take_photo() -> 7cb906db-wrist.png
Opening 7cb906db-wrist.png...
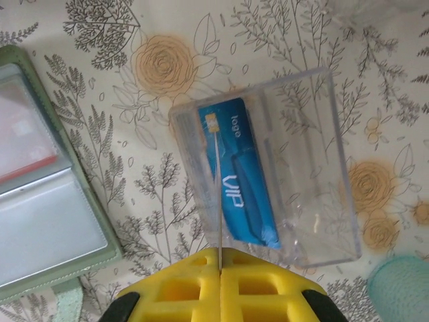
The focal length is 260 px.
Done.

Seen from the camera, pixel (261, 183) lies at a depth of 14.7 cm.
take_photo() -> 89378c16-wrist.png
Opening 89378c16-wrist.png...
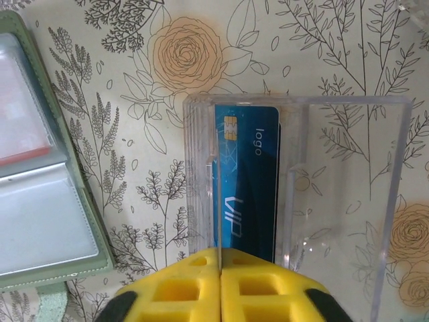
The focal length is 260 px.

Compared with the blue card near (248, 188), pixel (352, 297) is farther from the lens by 6.1 cm.
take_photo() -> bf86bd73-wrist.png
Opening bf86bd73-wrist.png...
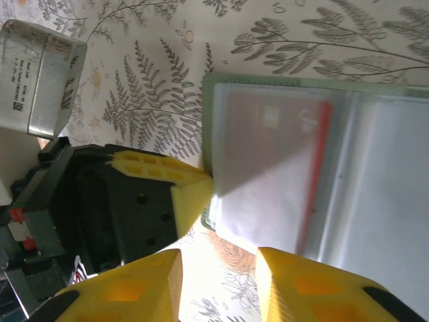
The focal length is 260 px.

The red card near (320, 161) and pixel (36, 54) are 12.8 cm apart.
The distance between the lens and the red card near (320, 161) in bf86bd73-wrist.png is 12.0 cm.
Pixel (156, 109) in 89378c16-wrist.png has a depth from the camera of 14.9 cm.
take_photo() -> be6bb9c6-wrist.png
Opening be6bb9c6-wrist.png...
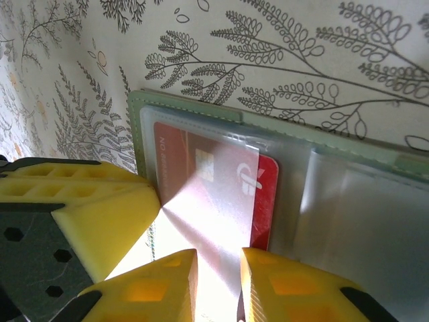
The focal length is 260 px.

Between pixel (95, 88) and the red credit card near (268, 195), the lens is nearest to the red credit card near (268, 195).
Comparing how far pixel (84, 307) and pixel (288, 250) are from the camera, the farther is pixel (288, 250).
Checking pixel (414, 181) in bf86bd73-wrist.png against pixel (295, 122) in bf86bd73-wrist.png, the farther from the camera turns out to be pixel (295, 122) in bf86bd73-wrist.png.
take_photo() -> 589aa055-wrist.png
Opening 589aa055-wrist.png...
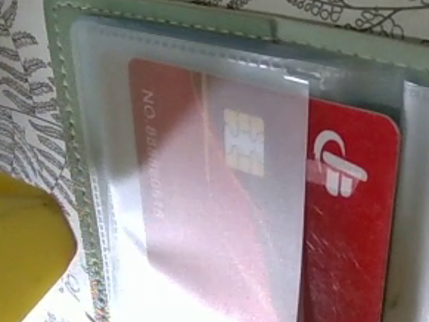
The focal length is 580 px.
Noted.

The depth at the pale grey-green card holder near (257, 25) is 9.8 cm.
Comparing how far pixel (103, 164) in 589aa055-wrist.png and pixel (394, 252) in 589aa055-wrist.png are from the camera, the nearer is pixel (394, 252) in 589aa055-wrist.png.
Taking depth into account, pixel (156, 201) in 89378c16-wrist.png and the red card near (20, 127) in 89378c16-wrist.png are 8.7 cm apart.
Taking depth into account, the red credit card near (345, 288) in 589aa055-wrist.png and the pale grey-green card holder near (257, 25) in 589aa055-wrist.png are 4.7 cm apart.
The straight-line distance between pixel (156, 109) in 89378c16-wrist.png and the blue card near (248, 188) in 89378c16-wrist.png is 7.3 cm.
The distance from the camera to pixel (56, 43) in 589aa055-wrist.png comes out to 13.9 cm.
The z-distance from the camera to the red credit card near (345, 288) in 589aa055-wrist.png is 9.4 cm.
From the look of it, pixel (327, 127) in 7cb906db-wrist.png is 18.9 cm from the camera.
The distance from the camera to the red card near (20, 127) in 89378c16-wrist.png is 14.5 cm.
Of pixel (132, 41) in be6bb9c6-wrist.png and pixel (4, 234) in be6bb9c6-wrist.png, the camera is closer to pixel (4, 234) in be6bb9c6-wrist.png.
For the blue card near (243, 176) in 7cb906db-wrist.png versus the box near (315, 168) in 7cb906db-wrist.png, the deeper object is the box.
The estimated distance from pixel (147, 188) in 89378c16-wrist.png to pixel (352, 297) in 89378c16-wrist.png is 15.3 cm.
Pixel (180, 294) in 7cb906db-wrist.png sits 7.2 cm from the camera.
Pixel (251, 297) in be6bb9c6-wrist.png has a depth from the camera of 7.1 cm.
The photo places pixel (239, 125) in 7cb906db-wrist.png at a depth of 14.1 cm.
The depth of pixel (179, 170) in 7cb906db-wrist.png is 18.8 cm.
